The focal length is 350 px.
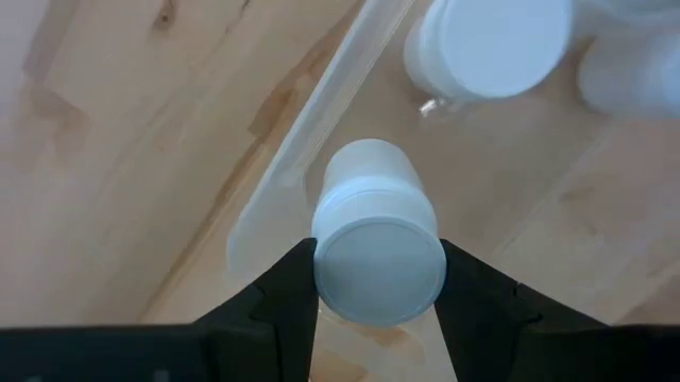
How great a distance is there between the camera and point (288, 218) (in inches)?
7.86

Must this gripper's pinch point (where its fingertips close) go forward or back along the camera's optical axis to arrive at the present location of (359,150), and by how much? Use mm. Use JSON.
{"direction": "forward", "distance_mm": 43}

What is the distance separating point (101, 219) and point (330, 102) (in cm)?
15.3

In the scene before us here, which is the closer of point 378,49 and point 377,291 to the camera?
point 377,291

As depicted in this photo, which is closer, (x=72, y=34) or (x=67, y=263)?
(x=72, y=34)

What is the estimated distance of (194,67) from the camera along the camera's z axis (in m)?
0.175

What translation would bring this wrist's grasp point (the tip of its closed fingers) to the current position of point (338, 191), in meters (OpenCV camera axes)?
(-0.012, -0.020, 0.003)

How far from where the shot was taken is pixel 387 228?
95mm

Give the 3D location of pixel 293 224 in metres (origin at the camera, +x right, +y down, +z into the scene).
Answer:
(-0.029, 0.017, 0.201)

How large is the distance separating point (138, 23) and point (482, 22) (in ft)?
0.537

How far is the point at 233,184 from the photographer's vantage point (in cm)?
19.4

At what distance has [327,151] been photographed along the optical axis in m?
0.187

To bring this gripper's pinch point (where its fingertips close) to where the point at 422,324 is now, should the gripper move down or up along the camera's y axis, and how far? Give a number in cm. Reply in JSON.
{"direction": "down", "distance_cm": 6.5}

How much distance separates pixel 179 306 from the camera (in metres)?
0.220

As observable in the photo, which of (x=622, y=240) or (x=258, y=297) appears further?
(x=622, y=240)

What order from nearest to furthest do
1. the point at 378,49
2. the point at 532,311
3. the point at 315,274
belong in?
the point at 532,311 < the point at 315,274 < the point at 378,49

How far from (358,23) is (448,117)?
6.6cm

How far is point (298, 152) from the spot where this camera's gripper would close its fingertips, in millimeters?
95

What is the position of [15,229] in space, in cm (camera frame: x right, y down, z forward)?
(-19.7, 2.1, 20.5)

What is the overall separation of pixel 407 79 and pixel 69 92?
0.178m

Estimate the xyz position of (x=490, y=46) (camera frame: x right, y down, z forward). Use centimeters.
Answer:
(4.1, -4.1, 9.5)

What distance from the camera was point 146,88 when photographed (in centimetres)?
17.9

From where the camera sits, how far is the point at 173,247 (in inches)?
8.18

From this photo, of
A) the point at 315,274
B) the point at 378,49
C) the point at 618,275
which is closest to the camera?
the point at 315,274

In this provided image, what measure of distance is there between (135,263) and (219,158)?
0.089 metres

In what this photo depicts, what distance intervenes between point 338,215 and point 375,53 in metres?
0.106

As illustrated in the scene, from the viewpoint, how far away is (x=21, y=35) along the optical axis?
0.563 feet
